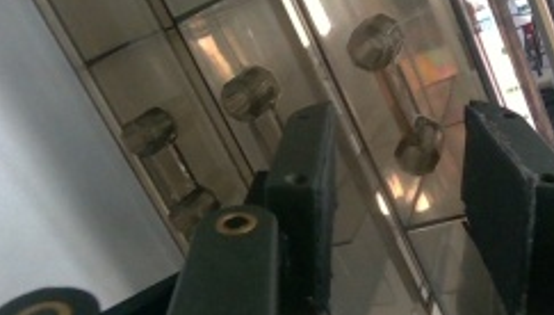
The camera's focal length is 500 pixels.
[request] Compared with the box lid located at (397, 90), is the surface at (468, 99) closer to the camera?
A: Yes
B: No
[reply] A: Yes
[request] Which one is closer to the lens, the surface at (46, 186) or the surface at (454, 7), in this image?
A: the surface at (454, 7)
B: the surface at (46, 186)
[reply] A: the surface at (454, 7)
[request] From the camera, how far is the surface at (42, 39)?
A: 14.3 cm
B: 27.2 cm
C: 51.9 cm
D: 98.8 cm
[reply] A: 14.3 cm
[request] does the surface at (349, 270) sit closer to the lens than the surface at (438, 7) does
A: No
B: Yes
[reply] A: No
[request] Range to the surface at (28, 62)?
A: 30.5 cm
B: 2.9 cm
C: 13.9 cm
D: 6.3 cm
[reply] C: 13.9 cm
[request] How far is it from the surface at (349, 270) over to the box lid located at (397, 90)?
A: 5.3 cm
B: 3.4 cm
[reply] A: 5.3 cm
